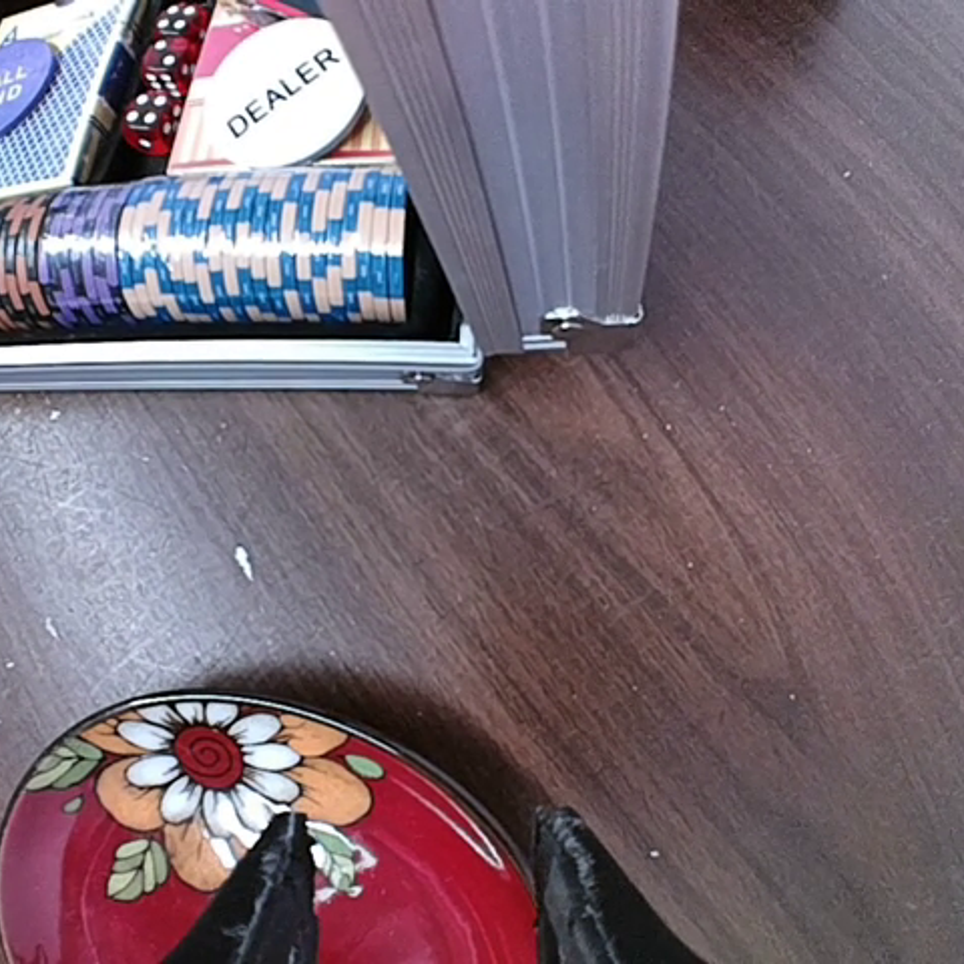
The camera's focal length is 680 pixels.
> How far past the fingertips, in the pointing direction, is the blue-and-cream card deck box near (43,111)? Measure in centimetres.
Roughly 14.4 cm.
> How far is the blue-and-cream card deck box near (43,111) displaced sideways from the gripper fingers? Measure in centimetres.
12.1 cm to the left or so.
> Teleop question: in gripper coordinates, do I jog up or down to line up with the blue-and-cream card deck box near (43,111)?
It's up.
